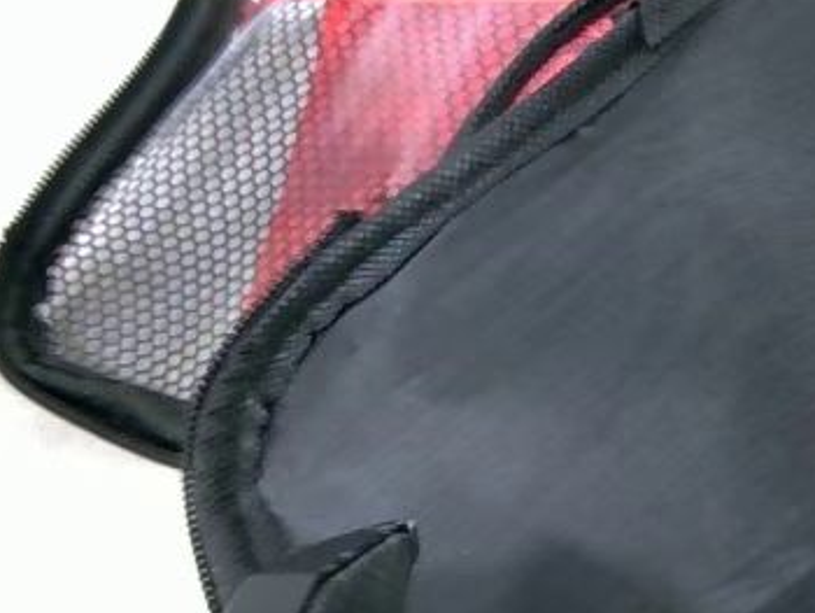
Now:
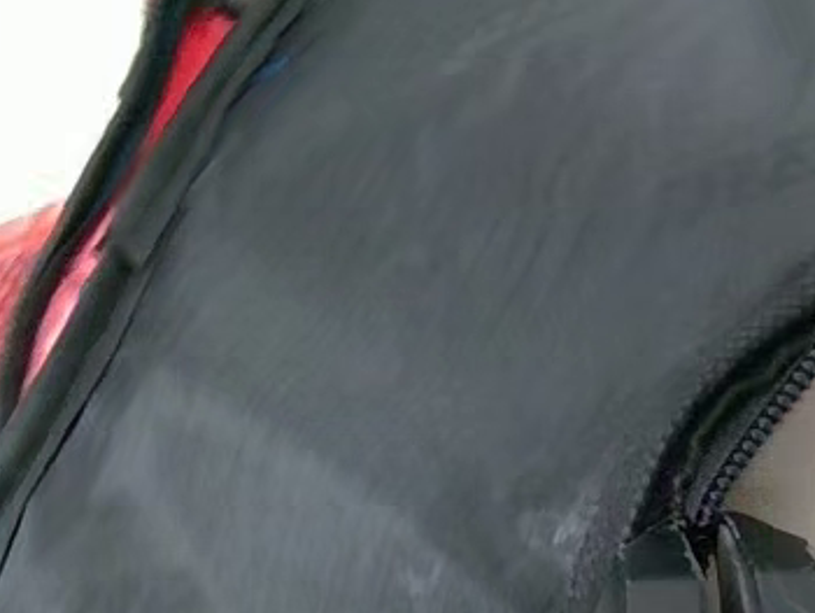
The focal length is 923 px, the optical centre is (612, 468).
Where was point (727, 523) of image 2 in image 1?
on the gripper
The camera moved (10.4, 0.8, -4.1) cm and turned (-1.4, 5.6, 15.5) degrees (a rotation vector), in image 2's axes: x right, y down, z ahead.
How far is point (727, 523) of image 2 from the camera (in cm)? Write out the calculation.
In image 1: it moves with the camera, so can't triangulate
Depth by eye ≈ 9.0 cm
